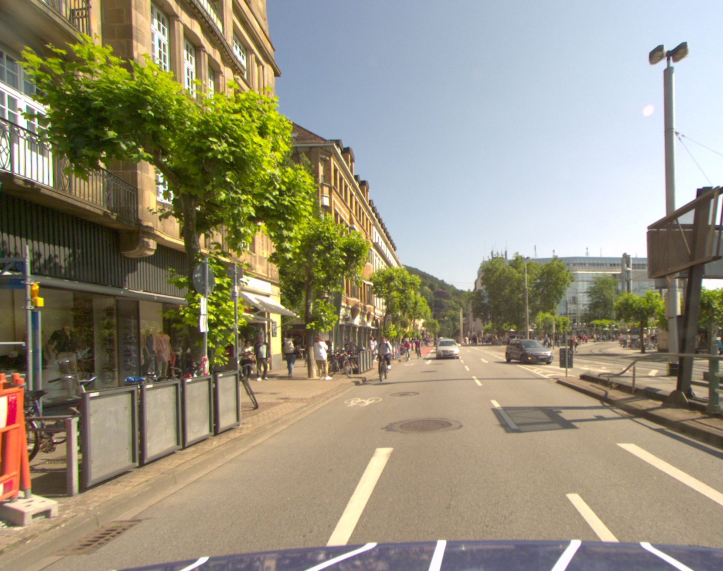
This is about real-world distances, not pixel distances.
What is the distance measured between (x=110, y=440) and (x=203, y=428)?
65.7 inches

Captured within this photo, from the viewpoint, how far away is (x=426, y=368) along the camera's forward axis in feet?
69.2

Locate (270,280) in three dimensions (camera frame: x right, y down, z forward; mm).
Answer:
(-3895, -114, 19792)

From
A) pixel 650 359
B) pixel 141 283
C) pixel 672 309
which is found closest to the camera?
pixel 141 283

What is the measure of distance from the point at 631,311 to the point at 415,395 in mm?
30458

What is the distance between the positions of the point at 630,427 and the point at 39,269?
12385 mm

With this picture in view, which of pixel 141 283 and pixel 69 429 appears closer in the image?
pixel 69 429

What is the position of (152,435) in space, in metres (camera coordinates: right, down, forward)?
(-2.47, 1.86, 5.27)

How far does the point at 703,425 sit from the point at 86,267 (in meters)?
13.2

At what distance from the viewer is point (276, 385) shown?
14.4m

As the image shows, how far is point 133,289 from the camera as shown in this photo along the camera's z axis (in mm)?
11821

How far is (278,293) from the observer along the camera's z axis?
20.9 meters

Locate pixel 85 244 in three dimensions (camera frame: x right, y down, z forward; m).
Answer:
(-5.97, -0.80, 10.67)

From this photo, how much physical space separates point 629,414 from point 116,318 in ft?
41.5

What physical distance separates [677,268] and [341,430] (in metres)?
8.20

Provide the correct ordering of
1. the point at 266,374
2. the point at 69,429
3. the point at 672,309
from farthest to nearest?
the point at 266,374 → the point at 672,309 → the point at 69,429

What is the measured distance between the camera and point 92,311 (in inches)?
461

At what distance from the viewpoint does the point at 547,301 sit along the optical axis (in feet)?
230

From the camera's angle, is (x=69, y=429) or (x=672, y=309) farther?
(x=672, y=309)

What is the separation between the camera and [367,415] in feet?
28.6

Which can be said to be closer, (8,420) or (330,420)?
(8,420)

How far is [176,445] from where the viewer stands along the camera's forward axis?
5646 mm

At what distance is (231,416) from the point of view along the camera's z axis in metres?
7.04
